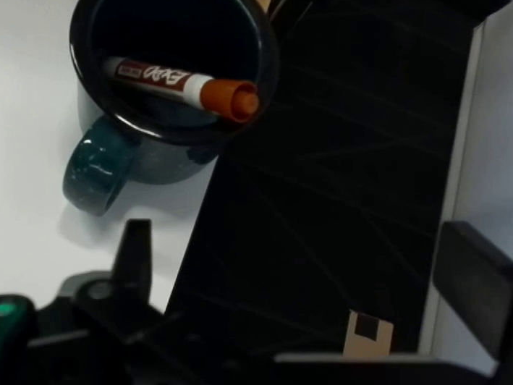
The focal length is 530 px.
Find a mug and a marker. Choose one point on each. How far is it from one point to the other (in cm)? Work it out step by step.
Mug: at (164, 13), depth ≈ 30.0 cm
Marker: at (222, 96), depth ≈ 24.3 cm
Gap across the image ≈ 6.3 cm
Depth gap = 30.0 − 24.3 = 5.7 cm
Total distance = √(gap across the image² + depth gap²) = √(6.3² + 5.7²) = 8.5 cm
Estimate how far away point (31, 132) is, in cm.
32.5
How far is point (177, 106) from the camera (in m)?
0.301
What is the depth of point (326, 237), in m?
1.172
